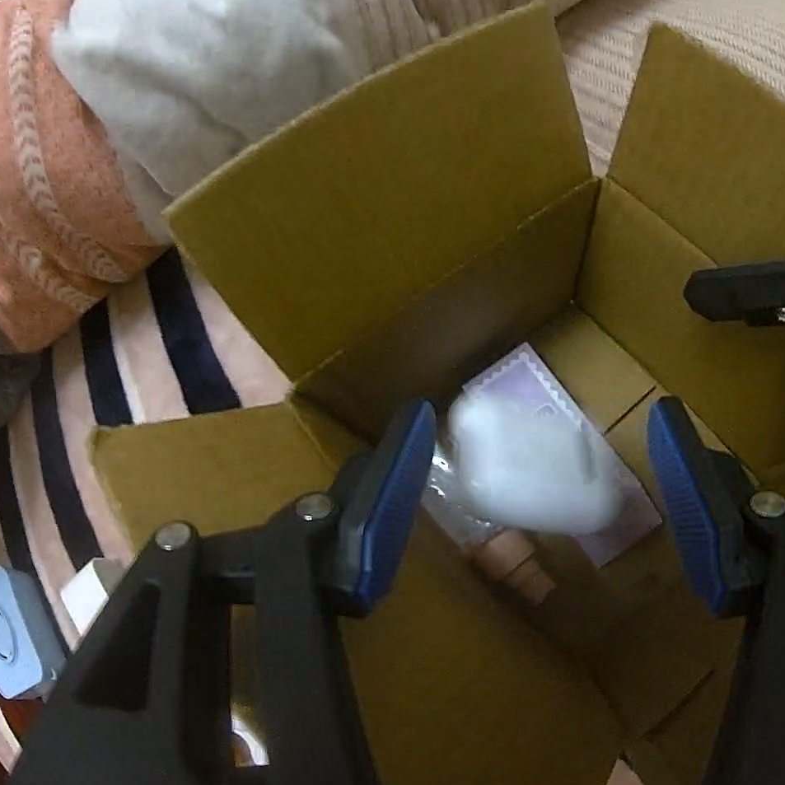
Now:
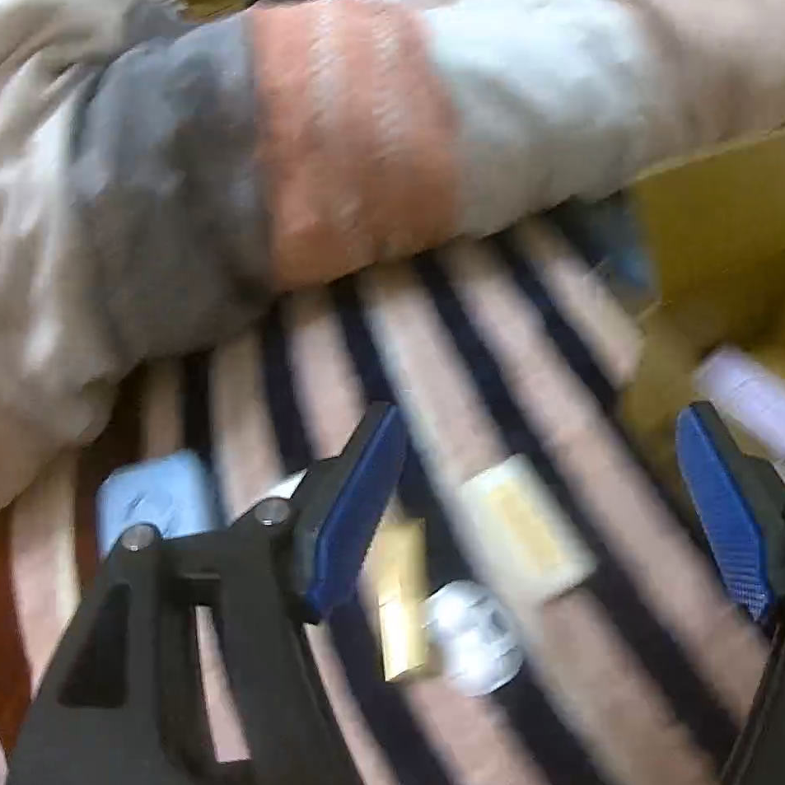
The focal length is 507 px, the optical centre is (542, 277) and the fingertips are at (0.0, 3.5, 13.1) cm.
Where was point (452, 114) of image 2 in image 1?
[91, 115]
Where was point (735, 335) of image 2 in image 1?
[528, 319]
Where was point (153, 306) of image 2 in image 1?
out of view
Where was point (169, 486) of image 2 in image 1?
[3, 596]
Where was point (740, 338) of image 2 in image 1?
[537, 320]
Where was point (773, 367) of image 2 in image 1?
[572, 382]
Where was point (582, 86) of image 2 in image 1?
[235, 18]
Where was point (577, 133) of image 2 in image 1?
[242, 81]
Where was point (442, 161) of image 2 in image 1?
[101, 173]
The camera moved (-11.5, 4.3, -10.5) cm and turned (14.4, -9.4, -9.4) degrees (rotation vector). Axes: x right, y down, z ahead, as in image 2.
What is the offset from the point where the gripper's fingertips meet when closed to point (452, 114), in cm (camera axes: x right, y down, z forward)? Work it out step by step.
Same point in image 1: (91, 115)
Lens distortion: too large to triangulate
Depth ≈ 31.4 cm
Right of the camera ≈ -5.9 cm
Down from the camera ≈ -10.6 cm
Offset = (right, down, depth) - fingertips = (-5.9, -10.6, 31.4) - (0.0, 3.5, 13.1) = (-5.9, -14.1, 18.3) cm
Between the fingers? no
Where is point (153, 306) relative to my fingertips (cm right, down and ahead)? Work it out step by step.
Same point in image 1: out of view, so can't triangulate
Depth ≈ 24.4 cm
Right of the camera ≈ -24.0 cm
Down from the camera ≈ 1.8 cm
Offset = (right, down, depth) - fingertips = (-24.0, 1.8, 24.4) - (0.0, 3.5, 13.1) = (-24.0, -1.7, 11.3) cm
Between the fingers? no
